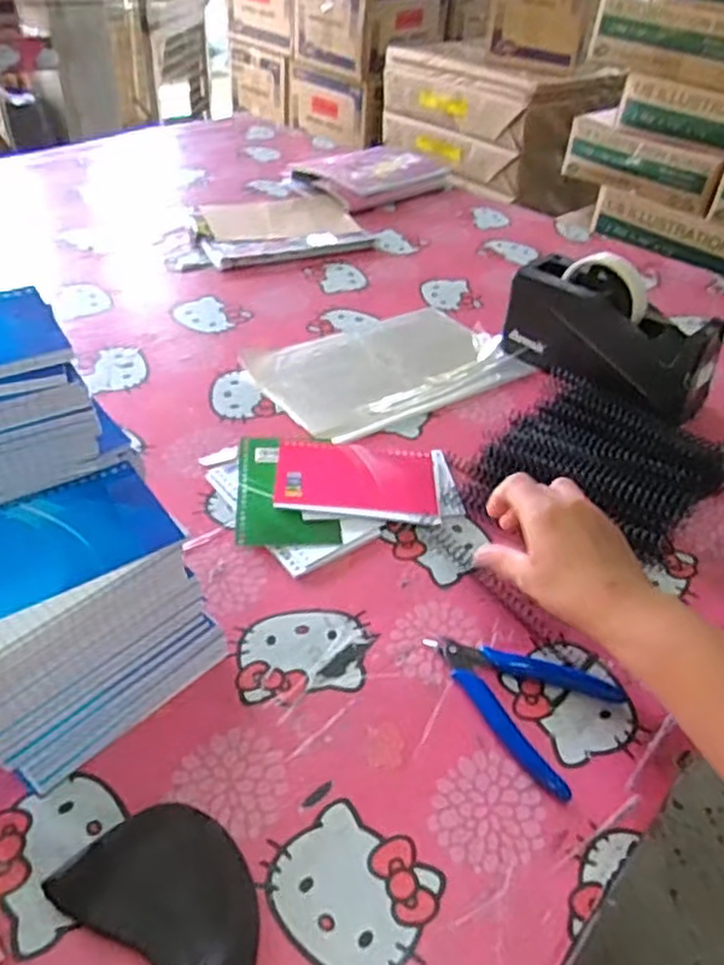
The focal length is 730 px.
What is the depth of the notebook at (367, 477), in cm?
59.5
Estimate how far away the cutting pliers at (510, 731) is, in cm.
46.1
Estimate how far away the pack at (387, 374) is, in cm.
74.0
